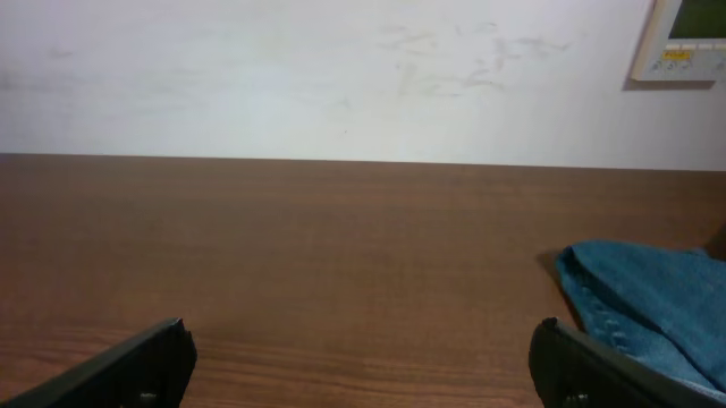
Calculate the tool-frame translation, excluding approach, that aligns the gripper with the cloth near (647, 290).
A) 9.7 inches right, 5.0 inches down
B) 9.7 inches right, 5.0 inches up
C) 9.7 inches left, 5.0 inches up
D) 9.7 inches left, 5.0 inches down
A)
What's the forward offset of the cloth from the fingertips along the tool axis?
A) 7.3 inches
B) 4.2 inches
A)
